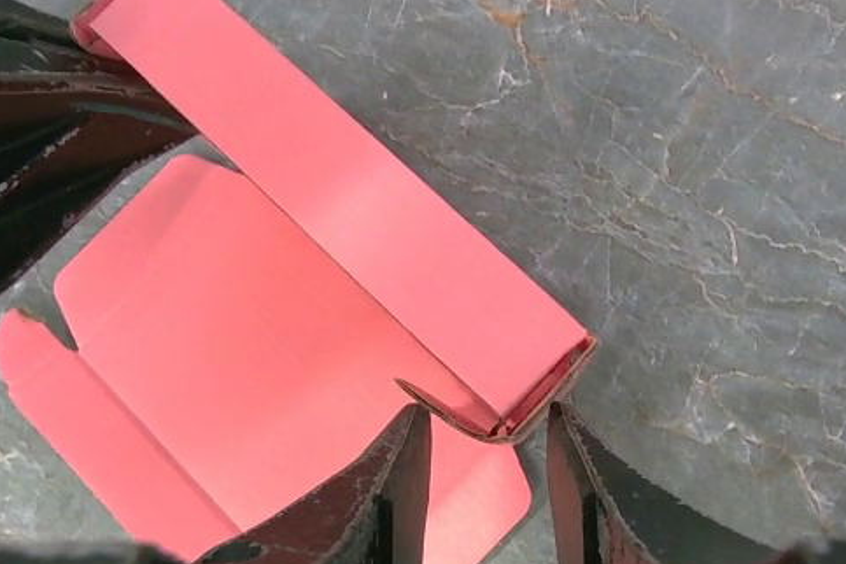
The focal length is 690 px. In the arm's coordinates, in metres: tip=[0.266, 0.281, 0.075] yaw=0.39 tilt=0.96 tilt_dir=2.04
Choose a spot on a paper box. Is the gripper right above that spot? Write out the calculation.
Paper box: at (260, 310)
Spot straight below the gripper: (485, 421)
Offset right in the image: about -0.081 m
Offset up in the image: about 0.033 m
Image right, in the arm's axes = (cos(yaw), sin(yaw)) = (cos(0.39), sin(0.39)) = (0.925, 0.380)
Image up, in the arm's axes = (-sin(yaw), cos(yaw)) = (-0.380, 0.925)
Move = offset right * image right + offset up * image up = -0.081 * (0.925, 0.380) + 0.033 * (-0.380, 0.925) = (-0.087, 0.000) m
Goal = tip + move = (0.266, 0.281) + (-0.087, 0.000) = (0.179, 0.281) m
Length of the move = sqrt((-0.087)^2 + 0.000^2) = 0.087 m
Lined up (within 0.02 m)? 0.087 >= 0.02, so no
